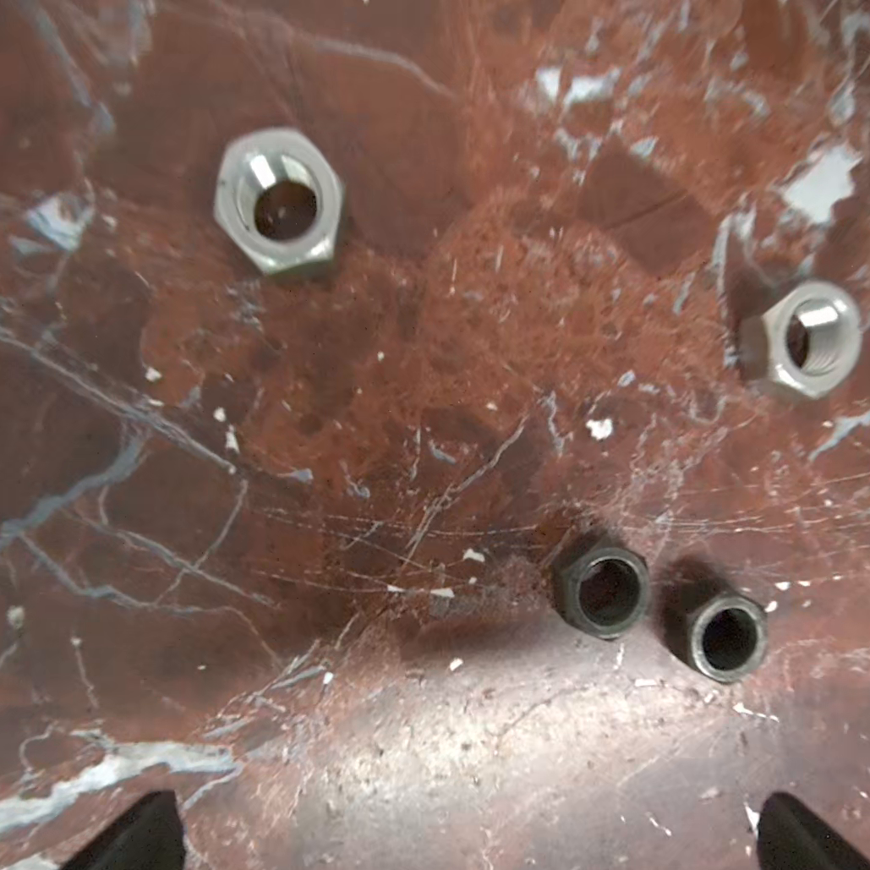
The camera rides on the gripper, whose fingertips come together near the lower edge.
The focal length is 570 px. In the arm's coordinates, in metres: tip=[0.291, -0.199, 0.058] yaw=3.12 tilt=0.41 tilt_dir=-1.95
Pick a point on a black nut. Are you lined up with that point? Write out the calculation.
Black nut: pixel (599, 576)
Going straight down, the gripper lands at: (440, 707)
Error right in the picture ≈ 0.039 m
Error up in the picture ≈ 0.031 m
Picture right, in the arm's axes = (cos(yaw), sin(yaw)) = (cos(3.12), sin(3.12)) = (-1.000, 0.022)
Picture up, in the arm's axes = (-sin(yaw), cos(yaw)) = (-0.022, -1.000)
Move = error right × picture right + error up × picture up = 0.039 × (-1.000, 0.022) + 0.031 × (-0.022, -1.000) = (-0.040, -0.030) m
Goal = tip + move = (0.291, -0.199) + (-0.040, -0.030) = (0.251, -0.229) m
Distance to move = √((-0.040)² + (-0.030)²) = 0.050 m
Lined up (within 0.02 m)? 0.050 ≥ 0.02, so no
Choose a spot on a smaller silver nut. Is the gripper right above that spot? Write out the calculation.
Smaller silver nut: pixel (802, 340)
Going straight down, the gripper lands at: (440, 707)
Error right in the picture ≈ 0.091 m
Error up in the picture ≈ 0.086 m
Picture right, in the arm's axes = (cos(yaw), sin(yaw)) = (cos(3.12), sin(3.12)) = (-1.000, 0.022)
Picture up, in the arm's axes = (-sin(yaw), cos(yaw)) = (-0.022, -1.000)
Move = error right × picture right + error up × picture up = 0.091 × (-1.000, 0.022) + 0.086 × (-0.022, -1.000) = (-0.093, -0.084) m
Goal = tip + move = (0.291, -0.199) + (-0.093, -0.084) = (0.198, -0.283) m
Distance to move = √((-0.093)² + (-0.084)²) = 0.125 m
Lined up (within 0.02 m)? 0.125 ≥ 0.02, so no
